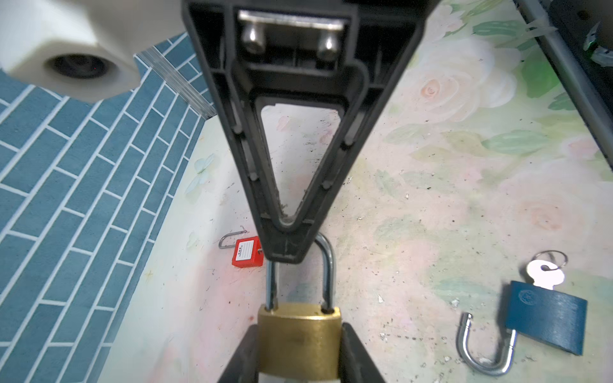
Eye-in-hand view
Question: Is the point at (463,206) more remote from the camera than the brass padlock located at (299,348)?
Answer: Yes

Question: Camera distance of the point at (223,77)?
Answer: Maybe 6.4cm.

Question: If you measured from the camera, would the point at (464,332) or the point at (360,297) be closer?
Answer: The point at (464,332).

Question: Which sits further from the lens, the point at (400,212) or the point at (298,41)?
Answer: The point at (400,212) is the more distant one.

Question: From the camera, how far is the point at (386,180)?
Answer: Roughly 27.5cm.

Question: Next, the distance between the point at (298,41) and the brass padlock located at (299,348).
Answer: Best guess: 10.0cm.

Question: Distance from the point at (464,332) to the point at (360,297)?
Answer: 9.0cm or so.

